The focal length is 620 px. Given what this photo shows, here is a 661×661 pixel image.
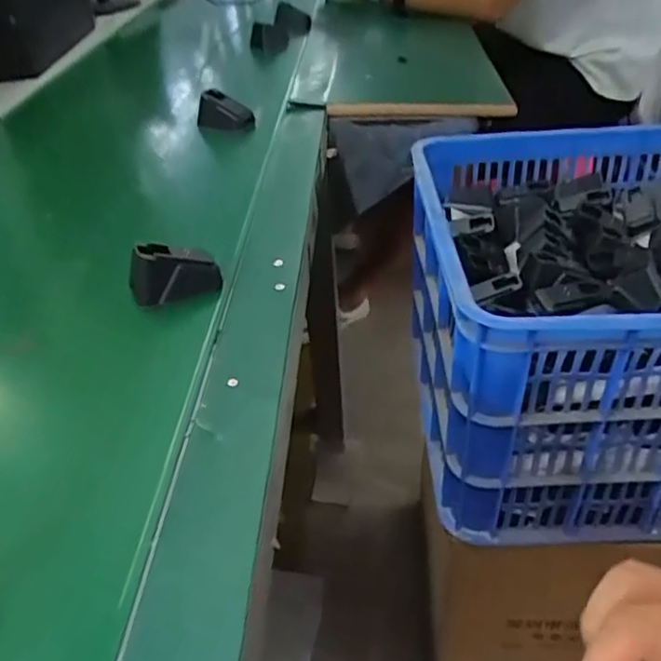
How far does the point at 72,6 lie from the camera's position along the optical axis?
1.237 m

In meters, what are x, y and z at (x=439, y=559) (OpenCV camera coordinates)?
(0.148, 0.310, 0.845)

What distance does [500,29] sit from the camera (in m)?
1.415

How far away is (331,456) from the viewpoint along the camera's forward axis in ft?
3.960

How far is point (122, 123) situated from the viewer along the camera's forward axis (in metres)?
1.562

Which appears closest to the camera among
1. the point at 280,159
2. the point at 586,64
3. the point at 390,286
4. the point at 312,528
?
the point at 280,159

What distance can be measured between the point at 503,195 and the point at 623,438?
329 millimetres

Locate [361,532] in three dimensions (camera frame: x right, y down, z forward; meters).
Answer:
(0.056, 0.361, 1.112)

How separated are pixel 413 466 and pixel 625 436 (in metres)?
0.658

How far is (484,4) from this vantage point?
1.335m

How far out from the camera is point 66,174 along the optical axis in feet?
5.226

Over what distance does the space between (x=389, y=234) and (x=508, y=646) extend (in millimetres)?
1086

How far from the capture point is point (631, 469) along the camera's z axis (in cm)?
61.0

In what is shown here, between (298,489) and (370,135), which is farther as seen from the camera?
(298,489)

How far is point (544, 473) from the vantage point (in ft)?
2.010

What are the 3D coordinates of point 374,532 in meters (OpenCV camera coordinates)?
(0.080, 0.364, 1.120)

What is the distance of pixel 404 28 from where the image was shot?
4.251ft

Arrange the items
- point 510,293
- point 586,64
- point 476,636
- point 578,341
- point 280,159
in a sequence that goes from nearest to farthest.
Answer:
point 578,341 < point 510,293 < point 280,159 < point 476,636 < point 586,64

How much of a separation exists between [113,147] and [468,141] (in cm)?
110.0

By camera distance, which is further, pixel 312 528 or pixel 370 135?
pixel 312 528

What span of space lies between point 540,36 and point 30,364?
1.218 metres

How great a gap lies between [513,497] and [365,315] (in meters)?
0.990

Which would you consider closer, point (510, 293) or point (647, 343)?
point (647, 343)
